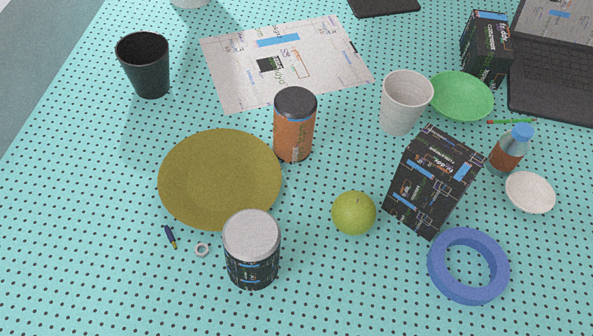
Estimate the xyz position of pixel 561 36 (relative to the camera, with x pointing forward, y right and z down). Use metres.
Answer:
(0.975, 0.546, -0.272)

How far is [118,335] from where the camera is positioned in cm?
61.7

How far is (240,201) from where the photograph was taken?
736 millimetres

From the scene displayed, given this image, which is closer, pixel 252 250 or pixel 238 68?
pixel 252 250

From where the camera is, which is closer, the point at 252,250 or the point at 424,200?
the point at 252,250

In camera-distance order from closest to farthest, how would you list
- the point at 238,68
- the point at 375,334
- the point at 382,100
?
the point at 375,334
the point at 382,100
the point at 238,68

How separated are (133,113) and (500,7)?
0.826 meters

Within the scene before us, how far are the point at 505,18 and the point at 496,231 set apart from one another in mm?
436

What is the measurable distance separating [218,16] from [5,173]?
50.3 cm

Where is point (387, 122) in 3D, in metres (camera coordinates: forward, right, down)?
(0.814, 0.156, -0.078)

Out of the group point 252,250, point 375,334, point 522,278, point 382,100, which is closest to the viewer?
point 252,250

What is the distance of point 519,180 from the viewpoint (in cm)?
78.6

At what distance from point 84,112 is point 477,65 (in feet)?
2.327

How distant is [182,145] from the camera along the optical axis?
774mm

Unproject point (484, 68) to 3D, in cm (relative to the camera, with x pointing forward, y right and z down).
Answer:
(87.5, 34.8, -18.3)

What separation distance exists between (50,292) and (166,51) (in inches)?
16.07

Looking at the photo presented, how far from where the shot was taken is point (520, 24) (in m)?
0.980

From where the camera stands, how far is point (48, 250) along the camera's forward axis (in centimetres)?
67.7

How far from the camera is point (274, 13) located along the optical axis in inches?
39.62

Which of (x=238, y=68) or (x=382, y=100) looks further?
(x=238, y=68)

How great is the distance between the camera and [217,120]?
0.831 metres

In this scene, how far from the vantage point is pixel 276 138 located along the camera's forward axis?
750 mm

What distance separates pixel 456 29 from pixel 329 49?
0.288 meters
